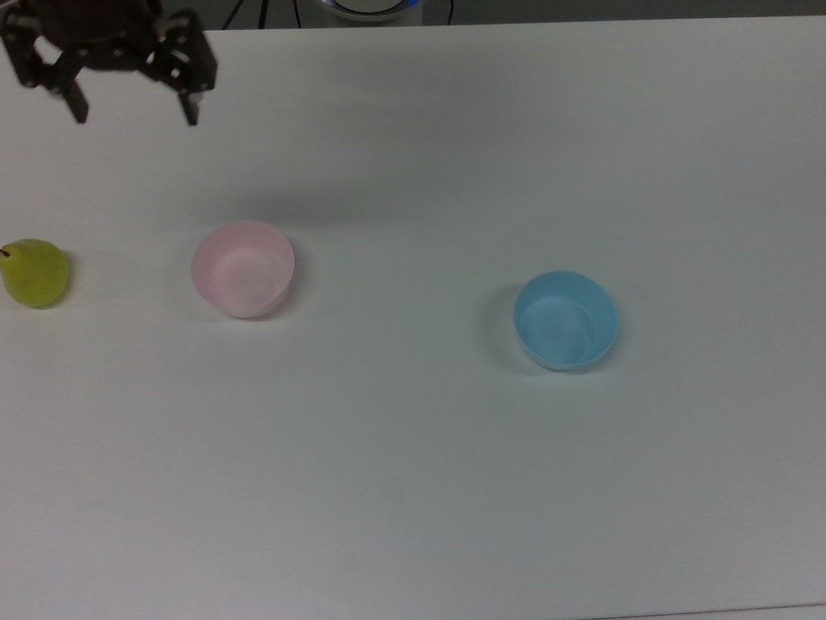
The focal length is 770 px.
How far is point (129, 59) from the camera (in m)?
0.573
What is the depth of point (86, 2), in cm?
50.7
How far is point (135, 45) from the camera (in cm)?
57.1
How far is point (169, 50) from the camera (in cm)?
60.3
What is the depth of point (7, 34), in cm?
55.6
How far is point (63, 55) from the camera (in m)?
0.592
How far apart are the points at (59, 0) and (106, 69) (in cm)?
9.0
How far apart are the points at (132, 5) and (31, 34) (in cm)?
9.3
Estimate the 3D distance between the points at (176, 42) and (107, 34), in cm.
5.4
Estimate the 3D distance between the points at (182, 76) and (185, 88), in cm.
1.0
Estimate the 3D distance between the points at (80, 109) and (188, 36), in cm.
13.8
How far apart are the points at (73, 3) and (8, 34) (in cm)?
8.7
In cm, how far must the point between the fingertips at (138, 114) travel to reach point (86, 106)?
4.3
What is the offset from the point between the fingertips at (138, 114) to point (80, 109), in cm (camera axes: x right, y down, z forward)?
-4.2, 0.0, -1.7
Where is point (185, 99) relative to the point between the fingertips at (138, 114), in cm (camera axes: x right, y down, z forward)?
4.9, -0.5, -3.0
